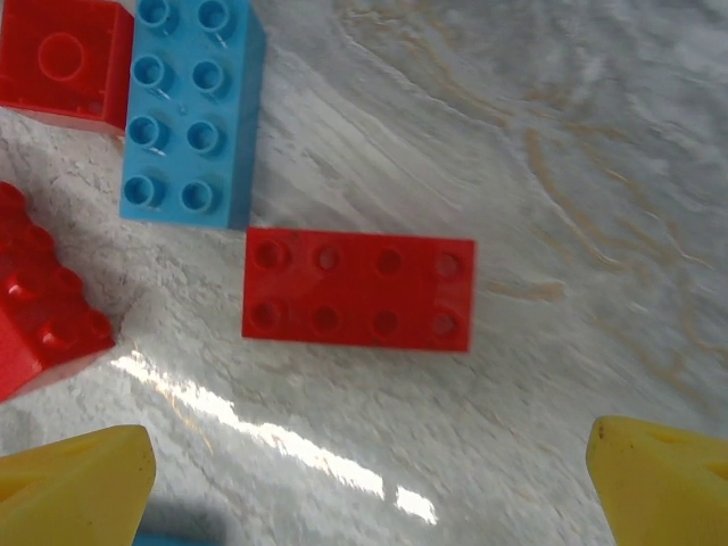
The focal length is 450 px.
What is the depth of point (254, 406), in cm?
14.4
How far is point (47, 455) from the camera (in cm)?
7.6
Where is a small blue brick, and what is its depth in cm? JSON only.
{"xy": [198, 57], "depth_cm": 12.1}
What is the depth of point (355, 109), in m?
0.14
